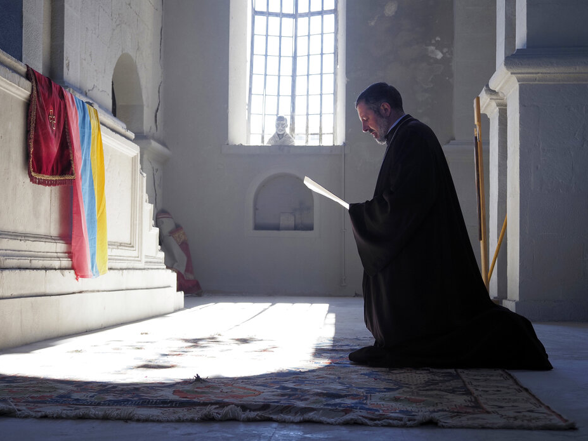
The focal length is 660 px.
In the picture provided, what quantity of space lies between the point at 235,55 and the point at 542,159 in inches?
292

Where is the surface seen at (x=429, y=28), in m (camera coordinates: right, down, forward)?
(2.39, -3.39, 11.70)

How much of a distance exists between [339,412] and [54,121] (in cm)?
376

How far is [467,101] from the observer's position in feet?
37.3

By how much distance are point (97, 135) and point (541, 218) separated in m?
4.13

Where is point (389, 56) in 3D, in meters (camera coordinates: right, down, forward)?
(1.68, -2.90, 11.69)

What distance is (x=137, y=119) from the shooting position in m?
10.7

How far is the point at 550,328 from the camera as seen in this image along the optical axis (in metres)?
5.53

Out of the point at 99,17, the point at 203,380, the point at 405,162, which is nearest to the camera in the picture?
the point at 203,380

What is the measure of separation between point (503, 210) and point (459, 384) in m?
4.84

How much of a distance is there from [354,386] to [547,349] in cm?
193

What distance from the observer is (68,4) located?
651cm

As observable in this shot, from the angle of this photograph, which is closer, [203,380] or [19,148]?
[203,380]

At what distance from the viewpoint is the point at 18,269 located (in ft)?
14.3

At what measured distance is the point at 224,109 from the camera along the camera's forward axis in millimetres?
11849

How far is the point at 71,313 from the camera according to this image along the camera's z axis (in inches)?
198

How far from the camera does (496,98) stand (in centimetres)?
709

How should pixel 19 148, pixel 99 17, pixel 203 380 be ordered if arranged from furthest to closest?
1. pixel 99 17
2. pixel 19 148
3. pixel 203 380

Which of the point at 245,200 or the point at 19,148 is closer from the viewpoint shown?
the point at 19,148

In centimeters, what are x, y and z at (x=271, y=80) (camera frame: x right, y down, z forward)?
(-47, -288, 1365)

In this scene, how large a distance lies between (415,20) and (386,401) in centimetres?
1042

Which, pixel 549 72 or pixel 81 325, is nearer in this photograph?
pixel 81 325

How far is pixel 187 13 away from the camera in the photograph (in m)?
11.9
